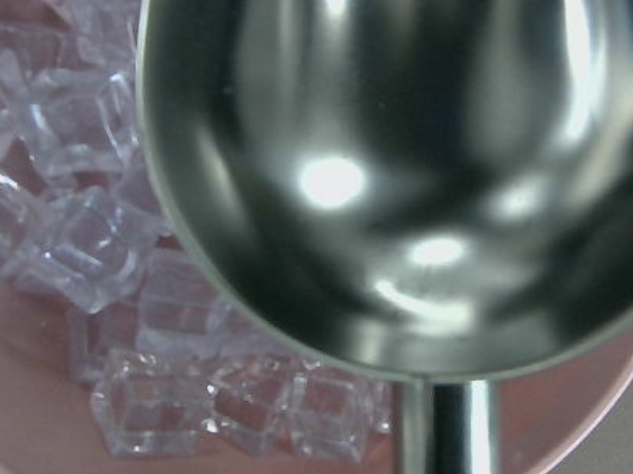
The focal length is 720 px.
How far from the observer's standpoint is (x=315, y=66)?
0.124 meters

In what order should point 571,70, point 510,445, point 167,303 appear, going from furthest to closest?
point 167,303, point 510,445, point 571,70

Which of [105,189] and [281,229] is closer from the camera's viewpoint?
[281,229]

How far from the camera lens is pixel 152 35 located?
0.383 feet

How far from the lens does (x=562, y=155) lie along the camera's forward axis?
11.9 cm

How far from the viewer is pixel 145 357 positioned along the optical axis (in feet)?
0.653

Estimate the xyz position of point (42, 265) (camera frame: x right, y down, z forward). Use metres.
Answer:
(-0.069, 0.007, 0.190)

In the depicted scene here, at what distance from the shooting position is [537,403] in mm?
182

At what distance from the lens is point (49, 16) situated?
0.639ft

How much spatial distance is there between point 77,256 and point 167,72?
8.8 centimetres

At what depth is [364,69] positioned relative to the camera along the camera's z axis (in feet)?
0.407

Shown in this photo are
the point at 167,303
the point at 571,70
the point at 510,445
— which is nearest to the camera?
the point at 571,70

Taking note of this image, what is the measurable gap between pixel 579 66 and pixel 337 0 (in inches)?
1.68

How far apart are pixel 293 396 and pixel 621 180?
0.118m

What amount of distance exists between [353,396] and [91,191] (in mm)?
89

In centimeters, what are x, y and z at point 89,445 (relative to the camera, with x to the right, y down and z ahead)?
(-5.7, 5.2, 18.7)

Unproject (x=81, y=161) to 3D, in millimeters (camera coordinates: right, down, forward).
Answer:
(-60, -19, 190)

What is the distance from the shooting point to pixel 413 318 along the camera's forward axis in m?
0.120

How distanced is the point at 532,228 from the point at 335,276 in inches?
1.37

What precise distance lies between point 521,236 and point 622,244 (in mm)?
17

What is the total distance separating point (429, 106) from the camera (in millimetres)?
123

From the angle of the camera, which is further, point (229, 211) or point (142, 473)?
point (142, 473)
